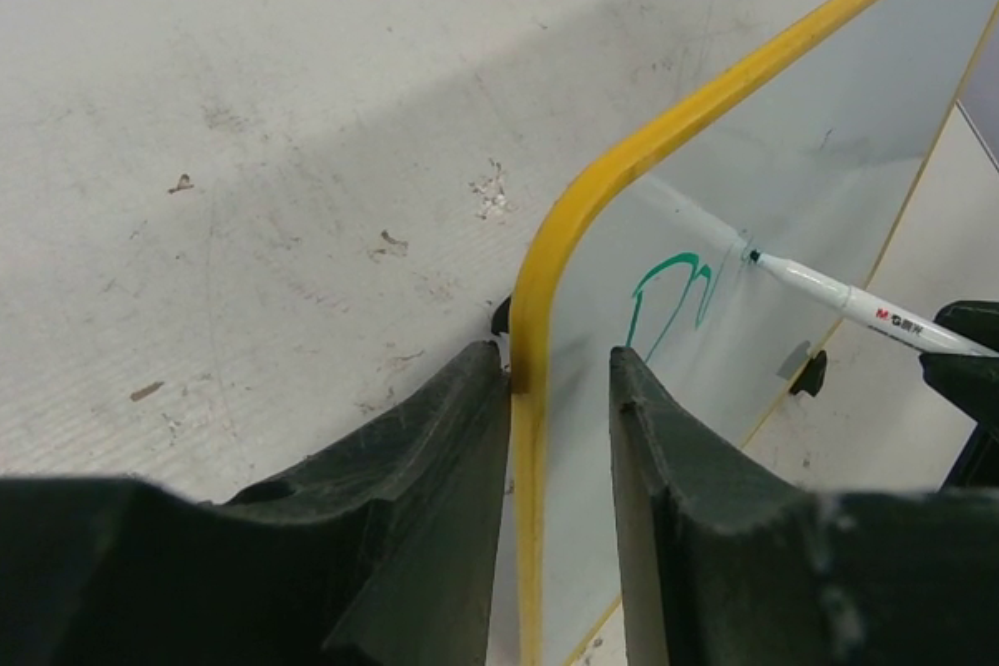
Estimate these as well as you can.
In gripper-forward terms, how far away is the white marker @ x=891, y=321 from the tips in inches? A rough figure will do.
2 inches
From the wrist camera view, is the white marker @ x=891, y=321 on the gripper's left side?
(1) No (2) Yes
(1)
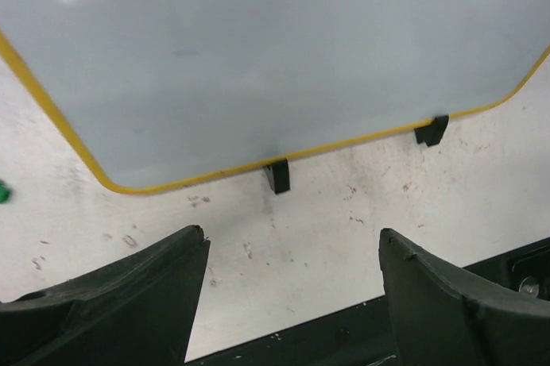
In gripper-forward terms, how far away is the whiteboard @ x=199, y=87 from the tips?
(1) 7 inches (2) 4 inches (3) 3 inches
(3)
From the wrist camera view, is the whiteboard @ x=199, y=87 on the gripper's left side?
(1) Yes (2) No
(1)
